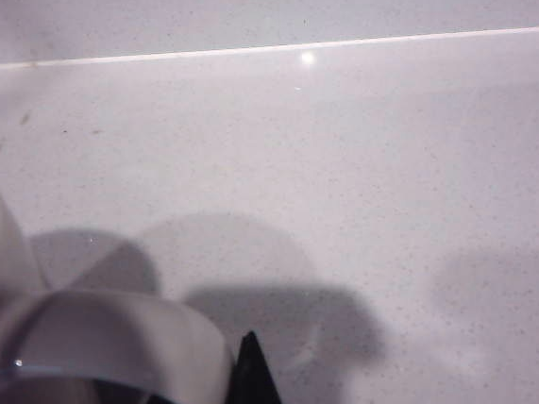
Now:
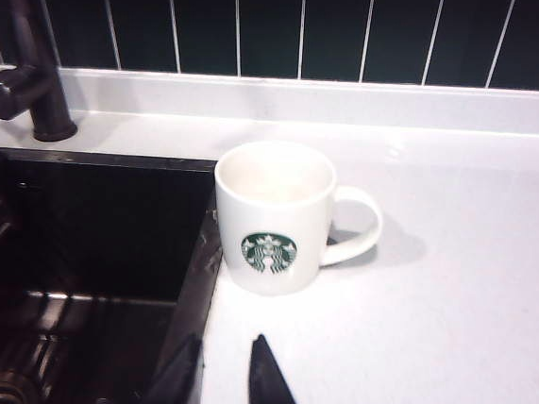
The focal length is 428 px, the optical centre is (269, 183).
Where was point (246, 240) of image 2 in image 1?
out of view
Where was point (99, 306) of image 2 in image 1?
out of view
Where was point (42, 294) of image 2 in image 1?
out of view
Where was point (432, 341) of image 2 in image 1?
out of view
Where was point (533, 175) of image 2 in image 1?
[527, 104]
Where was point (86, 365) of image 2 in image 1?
out of view
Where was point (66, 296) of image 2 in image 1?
out of view
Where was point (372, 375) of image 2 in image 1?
out of view
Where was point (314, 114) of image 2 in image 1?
[144, 38]
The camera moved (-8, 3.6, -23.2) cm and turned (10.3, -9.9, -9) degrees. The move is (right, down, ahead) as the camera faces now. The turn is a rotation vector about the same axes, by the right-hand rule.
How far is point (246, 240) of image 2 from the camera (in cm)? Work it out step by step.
Same point in image 1: out of view, so can't triangulate
Estimated depth: about 29.4 cm
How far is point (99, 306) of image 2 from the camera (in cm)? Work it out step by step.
Same point in image 1: out of view, so can't triangulate
Estimated depth: about 55.7 cm
